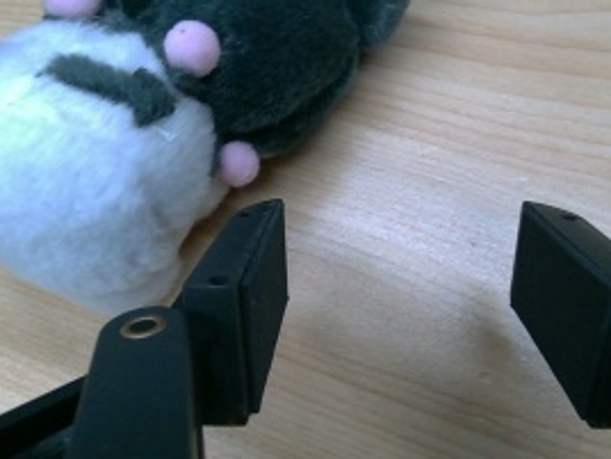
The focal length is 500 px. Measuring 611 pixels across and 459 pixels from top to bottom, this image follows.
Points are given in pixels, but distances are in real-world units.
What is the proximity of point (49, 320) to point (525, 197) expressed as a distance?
0.403 feet

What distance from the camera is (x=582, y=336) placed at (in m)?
0.073

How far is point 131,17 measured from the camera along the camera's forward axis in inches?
3.98

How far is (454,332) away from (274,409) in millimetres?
44

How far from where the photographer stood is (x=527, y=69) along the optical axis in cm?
13.9

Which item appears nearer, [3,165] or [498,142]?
[3,165]

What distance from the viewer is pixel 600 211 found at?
11.9 centimetres

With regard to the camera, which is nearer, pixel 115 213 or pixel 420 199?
pixel 115 213

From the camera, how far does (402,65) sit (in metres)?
0.145

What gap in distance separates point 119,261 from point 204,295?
30 mm

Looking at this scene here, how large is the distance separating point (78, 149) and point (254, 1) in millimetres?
46

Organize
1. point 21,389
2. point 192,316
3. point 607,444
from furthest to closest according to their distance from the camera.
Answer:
point 21,389 > point 607,444 > point 192,316

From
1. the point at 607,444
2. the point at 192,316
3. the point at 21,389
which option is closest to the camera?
the point at 192,316

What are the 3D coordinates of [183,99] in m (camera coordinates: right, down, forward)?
(-0.023, -0.025, 0.099)

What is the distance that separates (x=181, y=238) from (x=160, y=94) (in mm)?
30

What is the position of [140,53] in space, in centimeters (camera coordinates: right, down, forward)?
(-3.1, -3.3, 9.5)

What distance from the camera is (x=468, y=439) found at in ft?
0.339

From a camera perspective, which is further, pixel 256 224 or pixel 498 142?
pixel 498 142

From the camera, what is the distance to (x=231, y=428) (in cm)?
11.1

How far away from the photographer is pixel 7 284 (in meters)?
0.133

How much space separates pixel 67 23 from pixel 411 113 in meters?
0.085

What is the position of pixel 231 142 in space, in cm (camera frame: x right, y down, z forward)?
(-1.6, -1.9, 11.2)

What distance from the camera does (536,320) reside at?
8.7 cm
